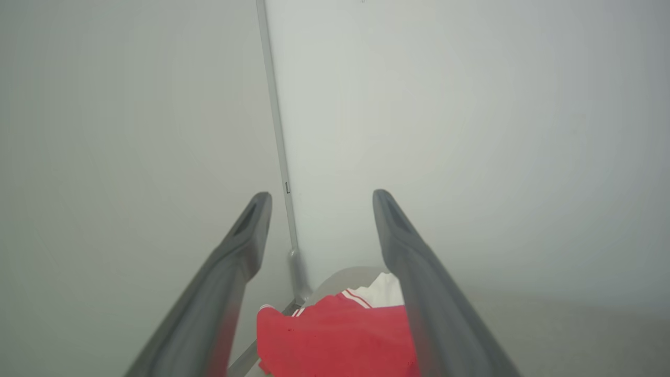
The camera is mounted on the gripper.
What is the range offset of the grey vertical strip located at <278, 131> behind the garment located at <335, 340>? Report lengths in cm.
46.8

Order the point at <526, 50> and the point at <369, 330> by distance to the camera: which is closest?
point at <369, 330>

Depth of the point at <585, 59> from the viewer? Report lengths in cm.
42.1

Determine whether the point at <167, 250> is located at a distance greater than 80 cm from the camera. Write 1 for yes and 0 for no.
0

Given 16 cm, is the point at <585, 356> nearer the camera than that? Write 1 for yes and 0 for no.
0

